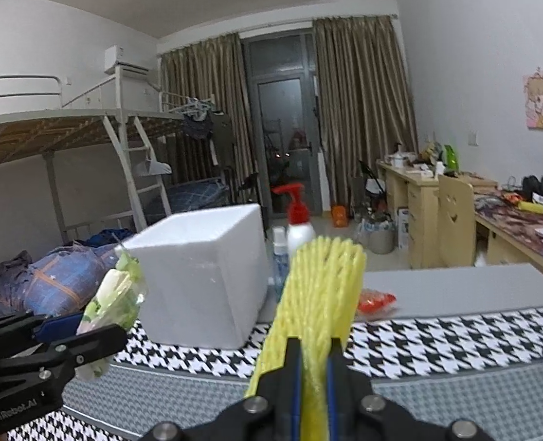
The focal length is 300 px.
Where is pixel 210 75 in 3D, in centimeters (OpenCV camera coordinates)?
(-89.1, -203.4, 375.3)

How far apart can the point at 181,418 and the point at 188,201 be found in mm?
3275

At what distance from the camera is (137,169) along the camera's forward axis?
2.119 m

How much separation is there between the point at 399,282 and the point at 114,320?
466 millimetres

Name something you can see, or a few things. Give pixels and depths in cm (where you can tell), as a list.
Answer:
- red packet [375, 303]: 39.6 cm
- yellow foam net sleeve [319, 288]
- red-capped pump bottle [298, 220]: 39.3 cm
- houndstooth cloth [458, 342]: 30.4 cm
- box [200, 274]: 35.7 cm
- tissue pack [115, 298]: 17.2 cm

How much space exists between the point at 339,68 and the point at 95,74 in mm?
2955

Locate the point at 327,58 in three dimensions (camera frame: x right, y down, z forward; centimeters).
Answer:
(64.1, -213.4, 343.2)

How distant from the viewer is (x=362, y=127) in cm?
357.5

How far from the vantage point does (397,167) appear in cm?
251.5

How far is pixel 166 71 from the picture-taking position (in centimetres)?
387.9

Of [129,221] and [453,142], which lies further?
[129,221]

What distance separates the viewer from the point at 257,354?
0.367m

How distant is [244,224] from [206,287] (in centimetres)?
11.1

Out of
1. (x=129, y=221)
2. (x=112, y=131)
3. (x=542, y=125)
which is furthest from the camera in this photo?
(x=129, y=221)

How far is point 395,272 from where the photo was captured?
0.529m

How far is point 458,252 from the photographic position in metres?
1.045

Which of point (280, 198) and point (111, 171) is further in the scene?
point (280, 198)

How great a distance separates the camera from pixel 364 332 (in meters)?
0.372
